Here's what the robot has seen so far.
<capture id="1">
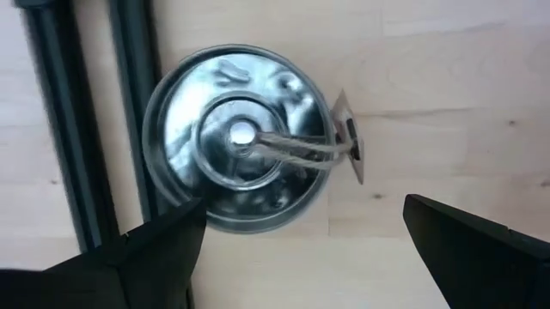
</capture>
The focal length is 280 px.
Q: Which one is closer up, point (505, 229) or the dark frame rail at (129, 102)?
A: point (505, 229)
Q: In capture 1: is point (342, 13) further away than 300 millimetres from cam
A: no
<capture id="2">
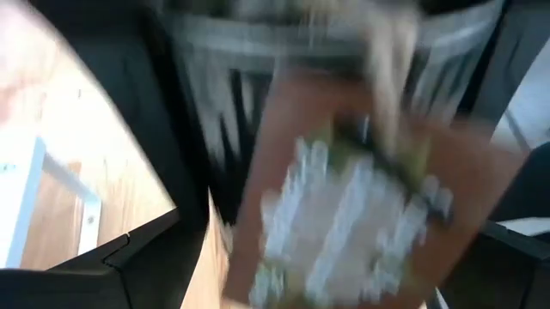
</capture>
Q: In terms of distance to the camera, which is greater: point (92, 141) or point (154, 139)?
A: point (92, 141)
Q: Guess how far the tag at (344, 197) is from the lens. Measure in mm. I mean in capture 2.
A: 60 millimetres
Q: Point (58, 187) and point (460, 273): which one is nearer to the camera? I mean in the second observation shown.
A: point (460, 273)
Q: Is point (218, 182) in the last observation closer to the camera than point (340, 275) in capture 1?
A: yes
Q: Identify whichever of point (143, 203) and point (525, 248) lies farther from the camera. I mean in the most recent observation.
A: point (143, 203)
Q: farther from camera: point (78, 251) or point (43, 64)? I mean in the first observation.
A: point (78, 251)
